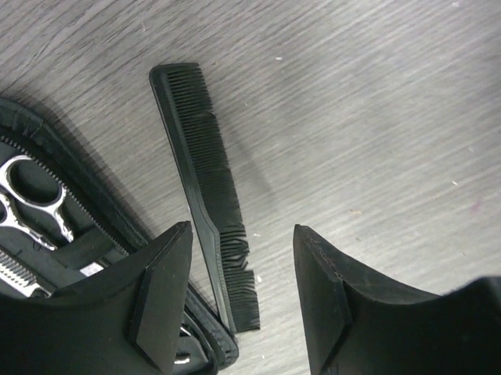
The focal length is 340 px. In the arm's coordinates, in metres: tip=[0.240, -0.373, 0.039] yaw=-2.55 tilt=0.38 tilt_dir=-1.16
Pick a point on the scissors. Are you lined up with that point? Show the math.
Scissors: at (11, 220)
Going straight down, the gripper lands at: (237, 202)
Error right in the picture ~ -0.105 m
Error up in the picture ~ 0.000 m
Picture right, in the arm's axes = (cos(yaw), sin(yaw)) = (cos(-2.55), sin(-2.55)) = (-0.830, -0.558)
Picture up, in the arm's axes = (-sin(yaw), cos(yaw)) = (0.558, -0.830)
Move = error right * picture right + error up * picture up = -0.105 * (-0.830, -0.558) + 0.000 * (0.558, -0.830) = (0.087, 0.059) m
Goal = tip + move = (0.240, -0.373) + (0.087, 0.059) = (0.327, -0.314) m
Length of the move = sqrt(0.087**2 + 0.059**2) = 0.105 m
Lined up (within 0.02 m)? 0.105 >= 0.02, so no
